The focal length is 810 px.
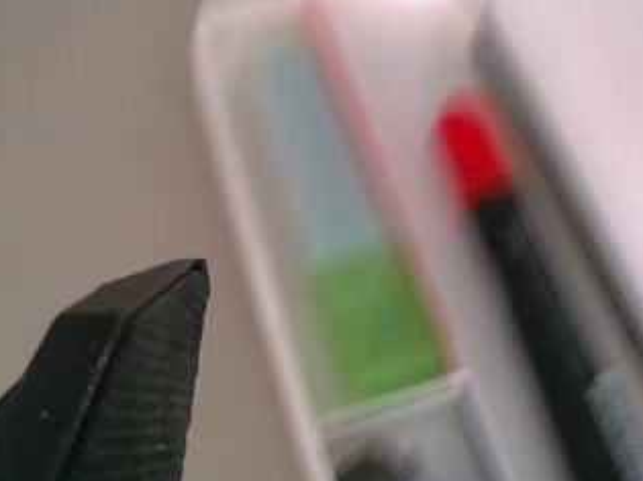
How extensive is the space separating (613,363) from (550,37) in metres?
0.09

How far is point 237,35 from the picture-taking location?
0.840 feet

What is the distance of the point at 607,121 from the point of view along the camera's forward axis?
20.7cm

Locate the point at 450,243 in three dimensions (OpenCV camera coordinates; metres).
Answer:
(0.036, 0.001, 0.221)

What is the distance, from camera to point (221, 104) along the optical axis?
24.8cm

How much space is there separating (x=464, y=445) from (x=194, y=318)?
115 millimetres

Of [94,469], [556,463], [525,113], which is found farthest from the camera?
[525,113]

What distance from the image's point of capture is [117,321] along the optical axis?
0.08 meters

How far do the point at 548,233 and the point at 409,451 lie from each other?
0.07 metres

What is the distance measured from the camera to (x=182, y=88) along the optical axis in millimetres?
253

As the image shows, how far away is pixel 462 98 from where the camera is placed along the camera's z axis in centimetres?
24.3

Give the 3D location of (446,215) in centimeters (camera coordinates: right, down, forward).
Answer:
(3.5, -0.7, 22.5)

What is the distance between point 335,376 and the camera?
208mm

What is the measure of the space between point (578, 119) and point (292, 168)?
0.08 m

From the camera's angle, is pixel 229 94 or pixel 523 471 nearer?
pixel 523 471

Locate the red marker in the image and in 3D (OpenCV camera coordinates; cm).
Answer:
[541, 308], at (5.6, 1.7, 20.0)

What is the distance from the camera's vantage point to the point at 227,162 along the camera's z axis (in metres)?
0.24

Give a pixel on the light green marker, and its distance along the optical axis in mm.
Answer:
(345,284), 219 mm

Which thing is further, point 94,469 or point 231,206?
point 231,206
